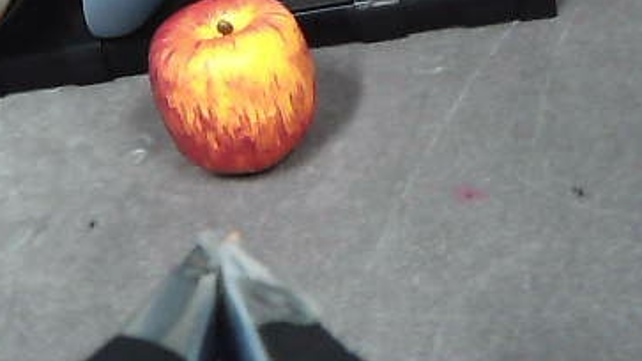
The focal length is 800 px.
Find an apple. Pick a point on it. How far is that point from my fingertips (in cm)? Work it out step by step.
Where the fingertips would meet: pixel (220, 261), depth ≈ 13.4 cm
Apple: pixel (232, 78), depth ≈ 31.5 cm
Forward = object depth - fingertip depth = 31.5 - 13.4 = 18.1 cm
Right of the fingertips ≈ 0.5 cm
Down from the fingertips ≈ -3.7 cm
Total distance = √(forward² + right² + down²) = √(18.1² + 0.5² + (-3.7)²) = 18.5 cm
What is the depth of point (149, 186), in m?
0.37
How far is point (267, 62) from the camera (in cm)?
31.7
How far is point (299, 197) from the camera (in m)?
0.33
